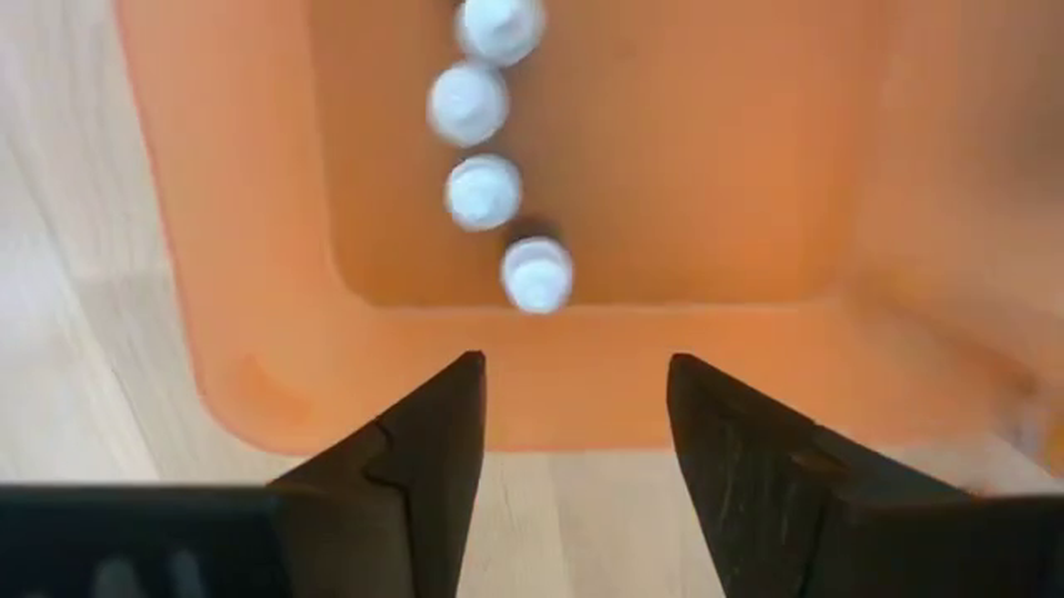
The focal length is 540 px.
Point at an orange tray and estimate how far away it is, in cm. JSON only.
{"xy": [788, 183], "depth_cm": 17.3}
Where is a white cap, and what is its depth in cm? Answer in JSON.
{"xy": [537, 263], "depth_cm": 14.2}
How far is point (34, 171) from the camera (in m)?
0.162
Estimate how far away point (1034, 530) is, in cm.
3.7
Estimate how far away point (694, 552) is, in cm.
22.0
